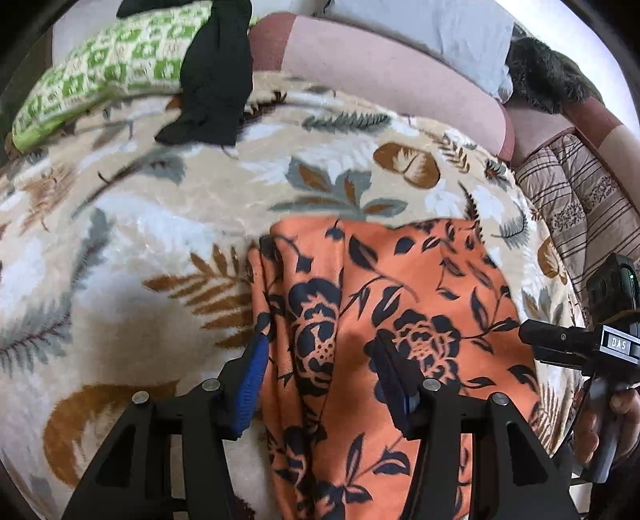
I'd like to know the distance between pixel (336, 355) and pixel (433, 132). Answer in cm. 55 cm
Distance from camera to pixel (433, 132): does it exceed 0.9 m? Nope
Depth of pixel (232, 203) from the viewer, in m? 0.22 m
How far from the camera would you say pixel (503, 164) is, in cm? 53 cm
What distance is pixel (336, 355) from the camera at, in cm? 13 cm
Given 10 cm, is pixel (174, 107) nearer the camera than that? Nope
